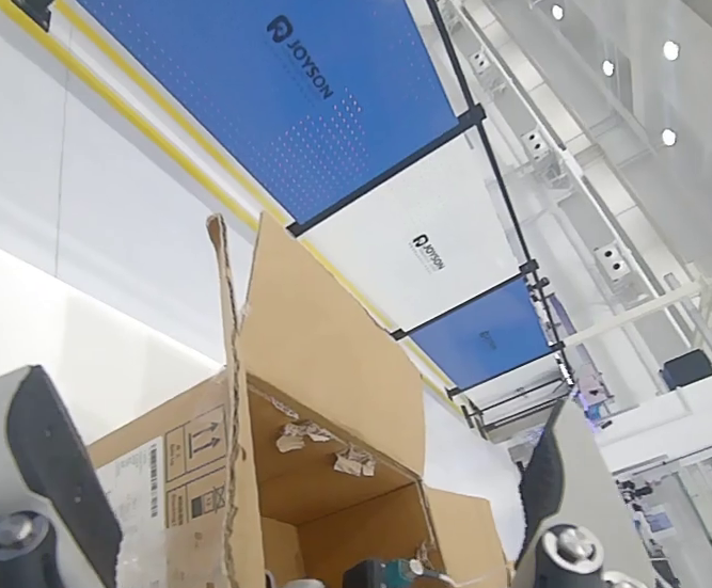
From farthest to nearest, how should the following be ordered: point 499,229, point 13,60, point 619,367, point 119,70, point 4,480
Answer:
point 619,367 > point 499,229 > point 119,70 > point 13,60 > point 4,480

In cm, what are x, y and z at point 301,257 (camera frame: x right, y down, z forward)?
(-4.2, -2.8, 40.1)

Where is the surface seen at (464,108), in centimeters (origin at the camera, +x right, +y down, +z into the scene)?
(48.3, -82.9, 252.1)

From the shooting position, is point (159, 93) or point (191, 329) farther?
point (159, 93)

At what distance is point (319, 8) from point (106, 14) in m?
0.74

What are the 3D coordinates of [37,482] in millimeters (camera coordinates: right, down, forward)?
(-53, 31, 75)

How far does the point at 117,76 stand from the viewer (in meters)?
1.96

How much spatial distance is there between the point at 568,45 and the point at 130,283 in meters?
7.49

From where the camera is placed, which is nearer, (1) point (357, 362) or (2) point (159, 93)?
(1) point (357, 362)

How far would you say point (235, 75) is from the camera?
2.08 m

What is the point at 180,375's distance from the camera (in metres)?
0.51

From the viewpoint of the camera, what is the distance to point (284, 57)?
208.2 centimetres

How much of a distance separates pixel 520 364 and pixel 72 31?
162.93 inches

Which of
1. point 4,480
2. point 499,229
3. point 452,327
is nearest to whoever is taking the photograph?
point 4,480

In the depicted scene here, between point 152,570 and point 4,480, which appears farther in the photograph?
point 152,570

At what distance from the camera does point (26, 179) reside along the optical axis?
1.30 m

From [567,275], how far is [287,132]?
16.703 feet

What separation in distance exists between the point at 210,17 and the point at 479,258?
209.3 centimetres

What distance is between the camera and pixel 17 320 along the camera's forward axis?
14.41 inches

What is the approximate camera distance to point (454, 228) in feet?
10.14

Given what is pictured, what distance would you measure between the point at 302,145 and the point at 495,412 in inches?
157.05

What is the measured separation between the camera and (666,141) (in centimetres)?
676.2

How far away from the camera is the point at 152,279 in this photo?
61.86 inches
